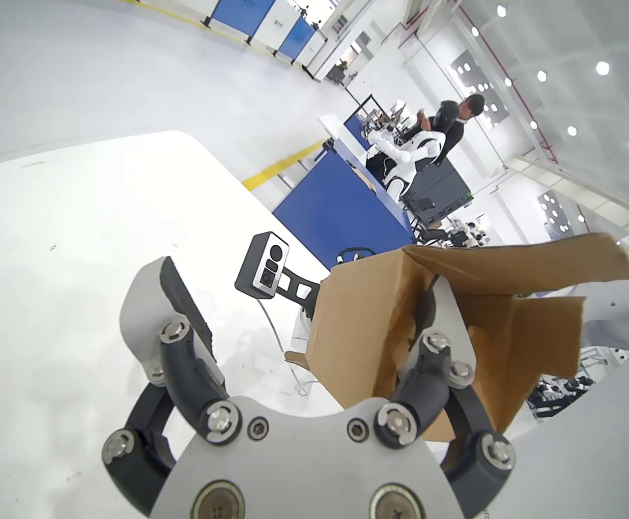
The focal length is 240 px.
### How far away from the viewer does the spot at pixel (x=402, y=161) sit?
213.9 centimeters.

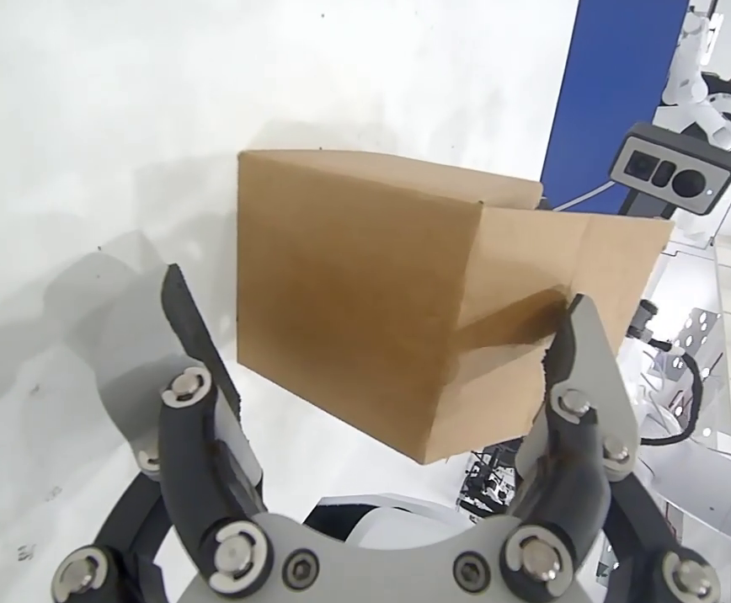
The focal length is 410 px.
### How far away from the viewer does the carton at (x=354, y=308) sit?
11.2 centimeters.

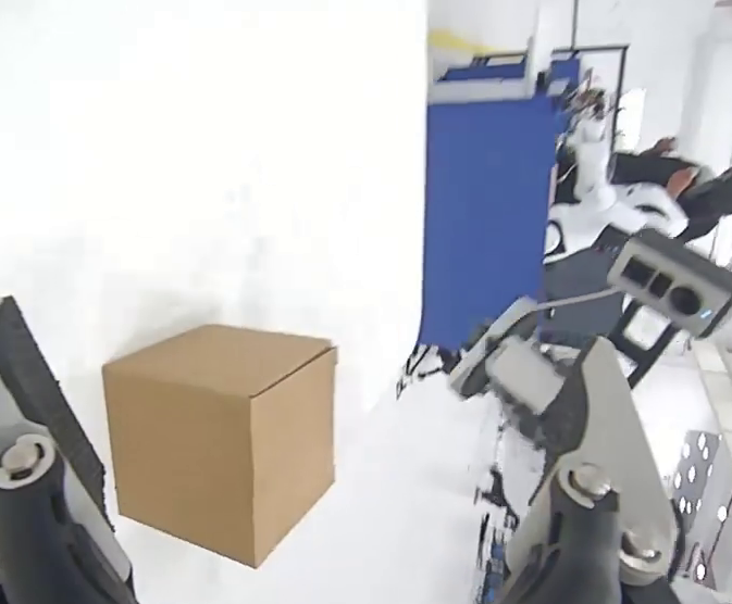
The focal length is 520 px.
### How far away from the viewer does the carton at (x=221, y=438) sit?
20.8 centimeters.

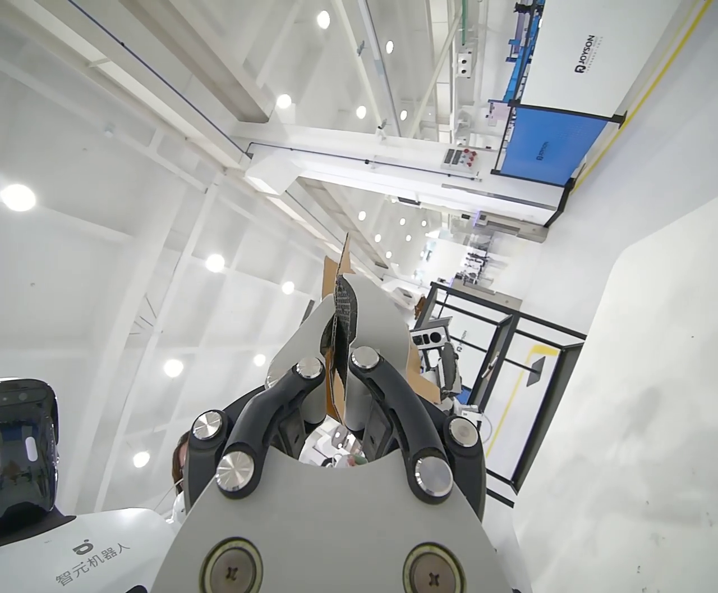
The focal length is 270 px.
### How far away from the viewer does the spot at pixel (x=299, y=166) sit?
338.4 centimeters.

